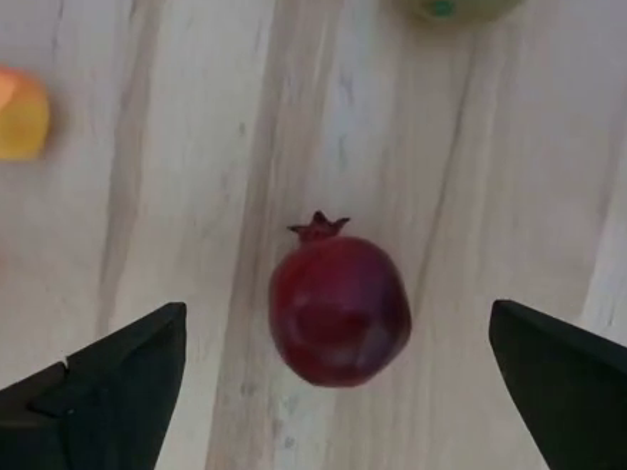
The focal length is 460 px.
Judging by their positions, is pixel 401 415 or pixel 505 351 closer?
pixel 505 351

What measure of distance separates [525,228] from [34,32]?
0.189m

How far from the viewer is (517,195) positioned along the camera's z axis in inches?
7.05

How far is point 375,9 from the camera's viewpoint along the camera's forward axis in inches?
6.43

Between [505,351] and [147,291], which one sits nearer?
[505,351]

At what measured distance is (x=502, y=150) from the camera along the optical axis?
17.6 cm

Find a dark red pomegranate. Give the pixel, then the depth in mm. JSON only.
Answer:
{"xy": [341, 306], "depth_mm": 131}

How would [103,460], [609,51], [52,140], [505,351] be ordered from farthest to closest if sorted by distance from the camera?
[609,51], [52,140], [505,351], [103,460]

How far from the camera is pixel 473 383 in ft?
0.614

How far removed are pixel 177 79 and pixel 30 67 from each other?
49 millimetres

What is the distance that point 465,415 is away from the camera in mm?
189

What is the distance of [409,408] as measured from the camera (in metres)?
0.185

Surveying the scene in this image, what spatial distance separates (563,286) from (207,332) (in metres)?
0.141

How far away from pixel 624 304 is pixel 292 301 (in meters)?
0.143

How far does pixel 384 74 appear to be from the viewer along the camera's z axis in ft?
0.547

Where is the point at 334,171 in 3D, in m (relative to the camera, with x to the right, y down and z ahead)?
(0.007, -0.023, 0.169)

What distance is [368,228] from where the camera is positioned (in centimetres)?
17.3

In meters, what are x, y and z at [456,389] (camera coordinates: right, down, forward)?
(0.057, 0.062, 0.187)
